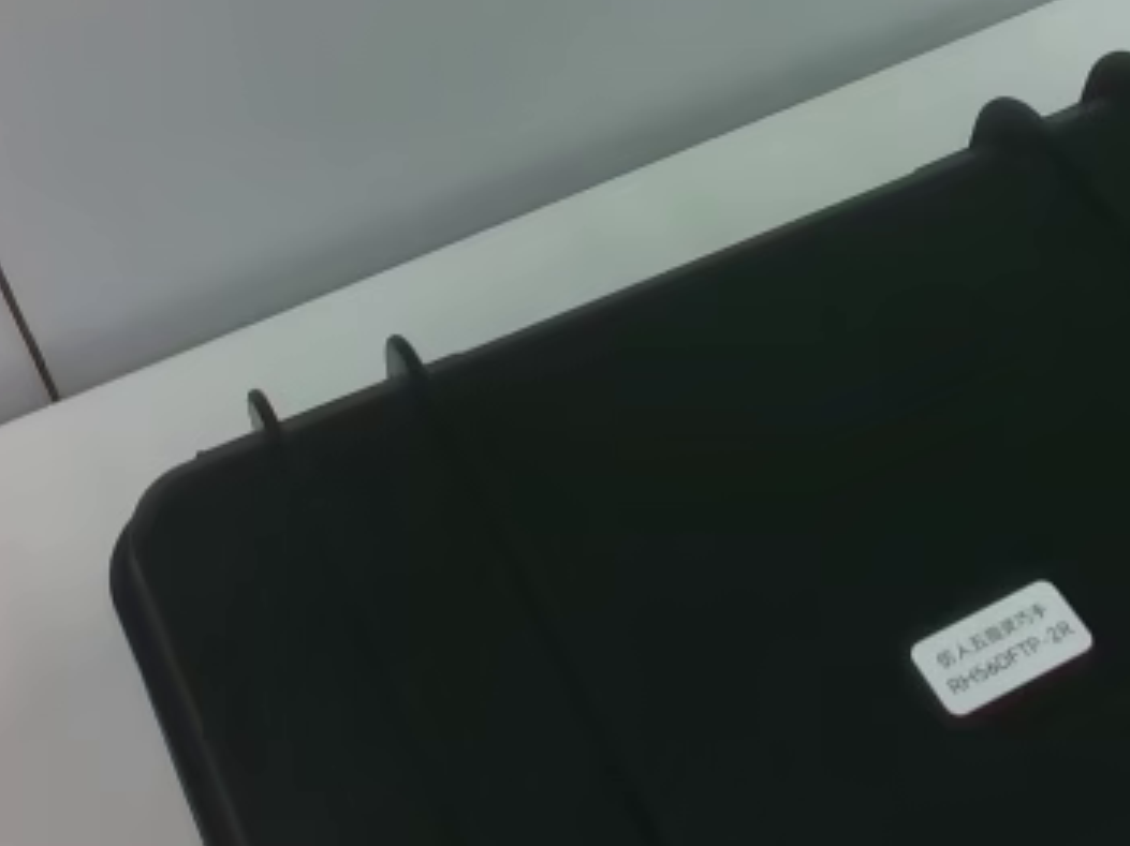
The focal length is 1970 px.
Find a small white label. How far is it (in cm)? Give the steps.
Position in the image: (1018, 638)
Endpoints: (929, 684), (1073, 612)
Span in the image = √((1073 − 929)² + (684 − 612)²) = 161 px
True span ≈ 2.8 cm
Distance = focal length × true span / span in the image = 1970 × 2.8 / 161 = 34.3 cm
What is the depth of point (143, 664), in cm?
35.1
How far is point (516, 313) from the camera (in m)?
0.522
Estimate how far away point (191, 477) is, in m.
0.368
